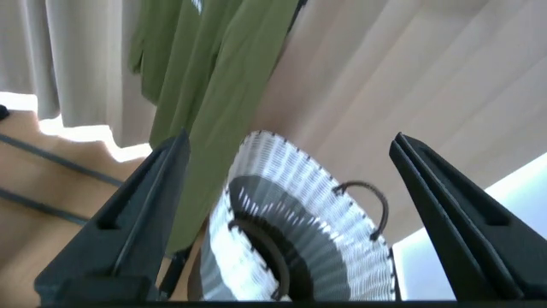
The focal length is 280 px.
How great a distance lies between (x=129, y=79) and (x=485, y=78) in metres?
0.985

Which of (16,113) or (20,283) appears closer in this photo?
(20,283)

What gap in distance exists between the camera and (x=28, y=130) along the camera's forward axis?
33.77 inches

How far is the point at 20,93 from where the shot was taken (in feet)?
2.889

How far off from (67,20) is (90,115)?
332mm

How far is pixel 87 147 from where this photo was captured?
901 mm

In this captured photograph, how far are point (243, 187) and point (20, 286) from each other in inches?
22.23

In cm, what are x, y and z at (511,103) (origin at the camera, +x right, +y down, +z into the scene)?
(62.2, -13.6, 70.8)

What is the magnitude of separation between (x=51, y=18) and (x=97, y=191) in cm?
48.0

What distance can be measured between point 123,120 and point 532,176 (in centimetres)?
126.2

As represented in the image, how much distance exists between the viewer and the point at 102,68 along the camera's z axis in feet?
2.672

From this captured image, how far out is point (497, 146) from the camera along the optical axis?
30.94 inches

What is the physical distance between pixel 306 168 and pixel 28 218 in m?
0.745

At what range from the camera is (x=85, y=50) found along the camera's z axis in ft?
2.467

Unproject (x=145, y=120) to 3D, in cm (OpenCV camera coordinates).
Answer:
(-42.8, -12.0, 93.5)

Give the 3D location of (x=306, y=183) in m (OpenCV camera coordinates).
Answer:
(0.095, 0.076, 0.758)

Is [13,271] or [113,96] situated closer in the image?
[13,271]

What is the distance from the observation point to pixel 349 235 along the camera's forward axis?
0.677 meters

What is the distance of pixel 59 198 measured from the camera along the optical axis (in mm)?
776

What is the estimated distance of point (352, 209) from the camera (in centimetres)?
66.5
